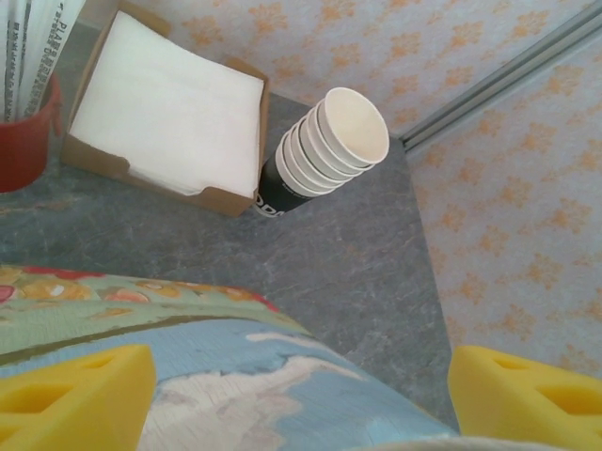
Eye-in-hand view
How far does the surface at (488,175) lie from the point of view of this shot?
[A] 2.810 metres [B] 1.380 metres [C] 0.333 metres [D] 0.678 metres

[D] 0.678 metres

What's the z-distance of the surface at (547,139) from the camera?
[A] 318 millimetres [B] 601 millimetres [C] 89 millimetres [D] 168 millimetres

[B] 601 millimetres

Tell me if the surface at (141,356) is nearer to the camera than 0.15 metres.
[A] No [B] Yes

[B] Yes

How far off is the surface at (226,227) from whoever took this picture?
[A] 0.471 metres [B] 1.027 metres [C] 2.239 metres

[A] 0.471 metres

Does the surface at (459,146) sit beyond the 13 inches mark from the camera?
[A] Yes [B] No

[A] Yes

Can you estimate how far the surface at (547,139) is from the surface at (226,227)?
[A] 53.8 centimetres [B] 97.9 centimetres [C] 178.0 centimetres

[A] 53.8 centimetres

